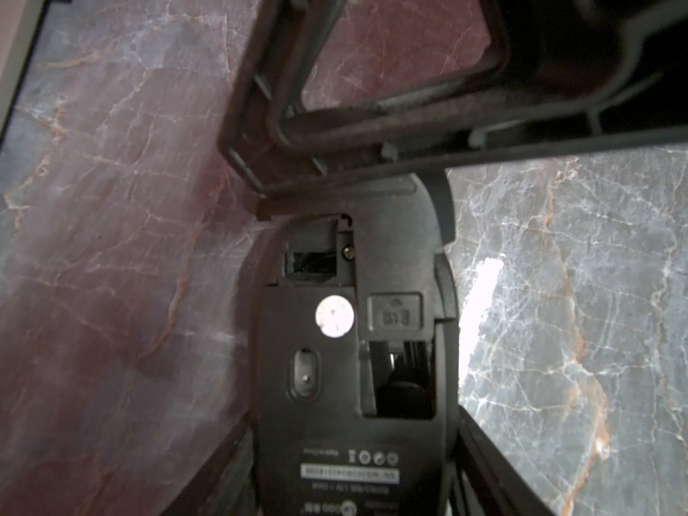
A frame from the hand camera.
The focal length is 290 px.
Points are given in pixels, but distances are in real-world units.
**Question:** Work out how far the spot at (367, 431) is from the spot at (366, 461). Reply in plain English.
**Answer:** My estimate is 0.7cm.

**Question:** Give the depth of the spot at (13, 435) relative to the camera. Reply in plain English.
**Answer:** Depth: 9.7cm.

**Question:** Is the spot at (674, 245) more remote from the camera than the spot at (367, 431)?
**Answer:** yes

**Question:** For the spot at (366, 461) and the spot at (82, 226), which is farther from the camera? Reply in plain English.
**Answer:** The spot at (82, 226) lies farther out.

